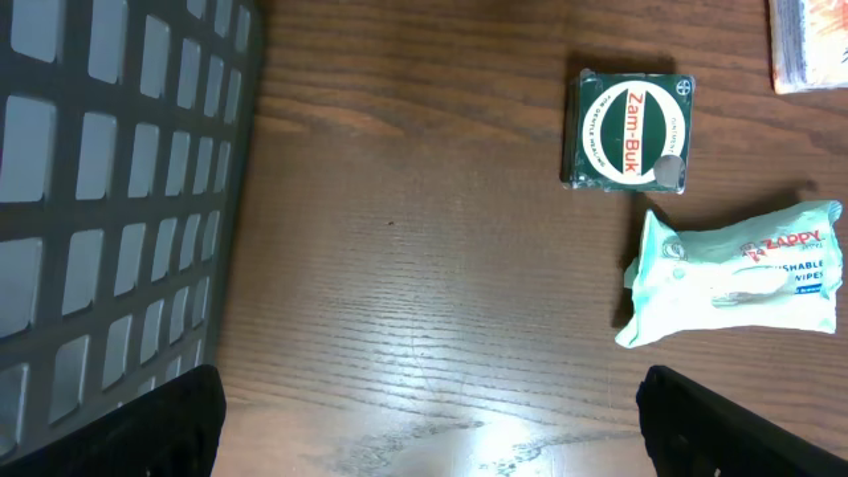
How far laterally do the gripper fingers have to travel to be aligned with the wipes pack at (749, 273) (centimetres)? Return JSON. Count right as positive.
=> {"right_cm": 17.0}
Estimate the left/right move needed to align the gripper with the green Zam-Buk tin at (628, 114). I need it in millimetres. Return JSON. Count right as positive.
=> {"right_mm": 109}
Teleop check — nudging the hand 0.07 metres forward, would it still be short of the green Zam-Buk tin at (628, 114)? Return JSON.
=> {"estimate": true}
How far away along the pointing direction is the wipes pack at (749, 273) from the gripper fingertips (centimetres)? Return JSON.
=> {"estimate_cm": 12.3}
